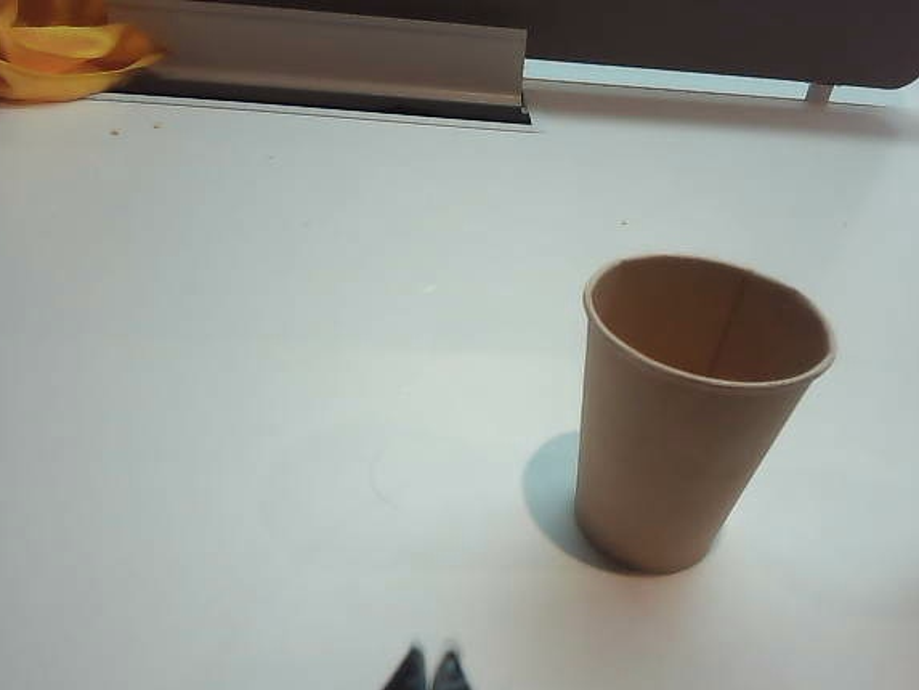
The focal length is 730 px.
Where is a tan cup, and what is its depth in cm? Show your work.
Location: (706, 352)
Edge pixels: (699, 561), (711, 262)
Apparent size = √((711 - 699)² + (561 - 262)²) = 299 px
Physical size ≈ 10.6 cm
Distance = focal length · physical size / apparent size = 730 · 10.6 / 299 = 25.9 cm
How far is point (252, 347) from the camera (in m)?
0.347
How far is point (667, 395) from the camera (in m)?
0.205
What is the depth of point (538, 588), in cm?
25.3
